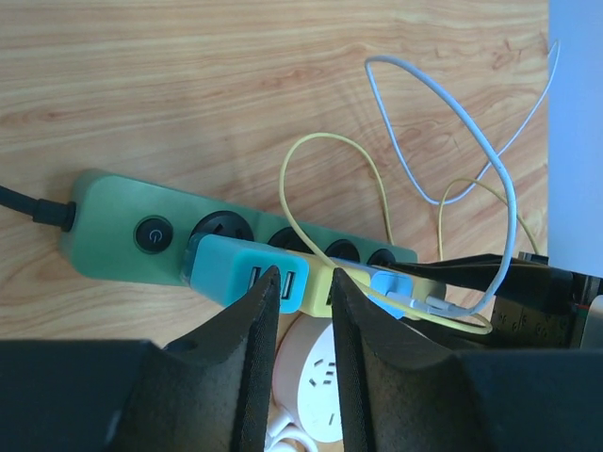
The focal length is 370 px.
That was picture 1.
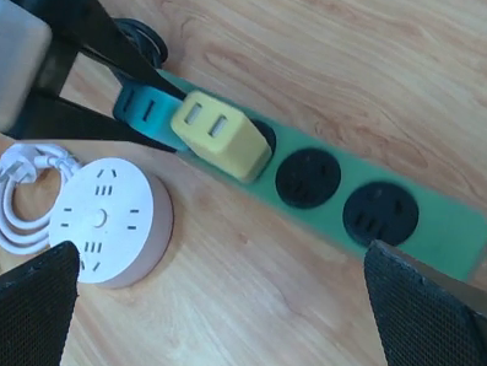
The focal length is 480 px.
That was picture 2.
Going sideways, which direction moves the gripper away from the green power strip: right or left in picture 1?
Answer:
right
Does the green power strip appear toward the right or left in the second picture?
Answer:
right
